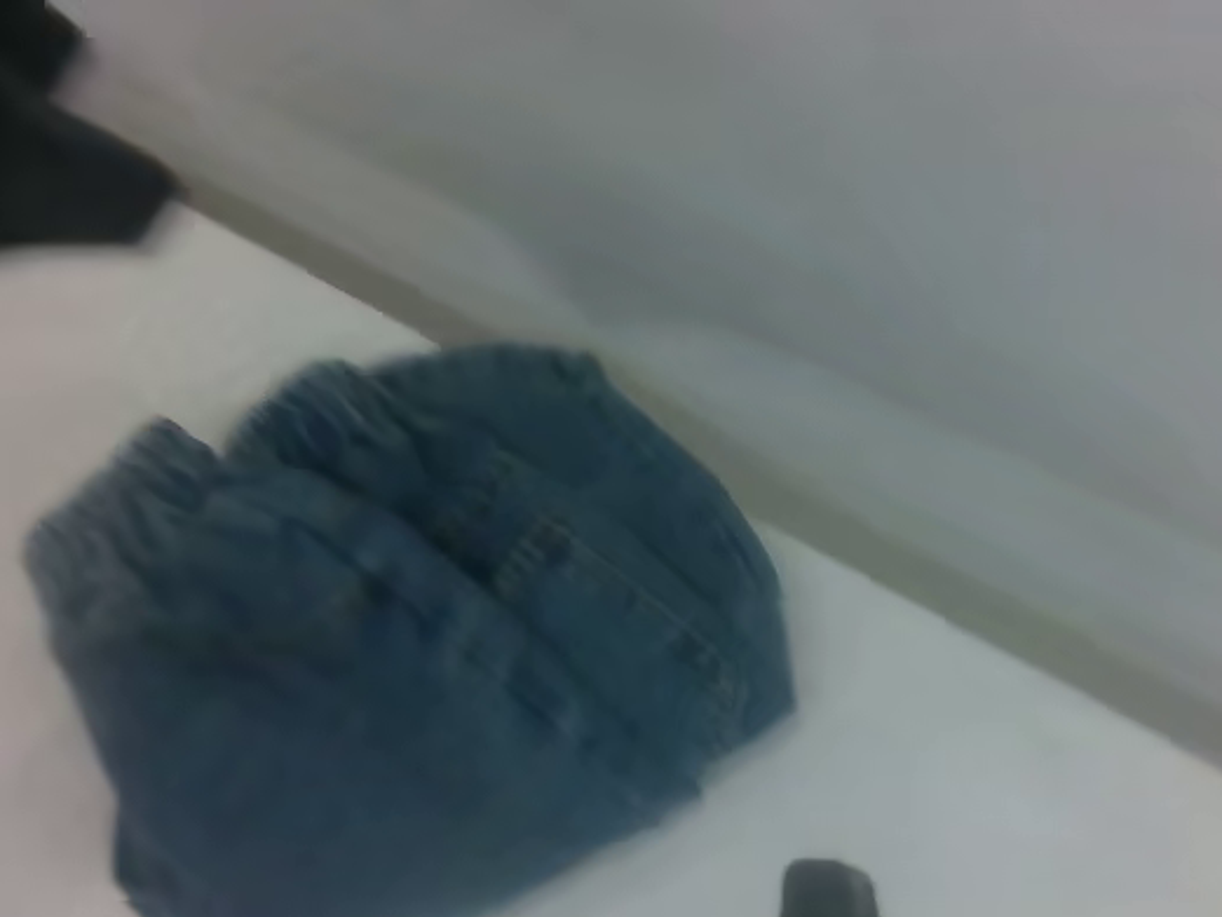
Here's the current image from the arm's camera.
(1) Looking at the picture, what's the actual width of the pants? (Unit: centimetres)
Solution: about 28.7 centimetres
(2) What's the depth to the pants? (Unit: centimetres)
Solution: about 61.0 centimetres
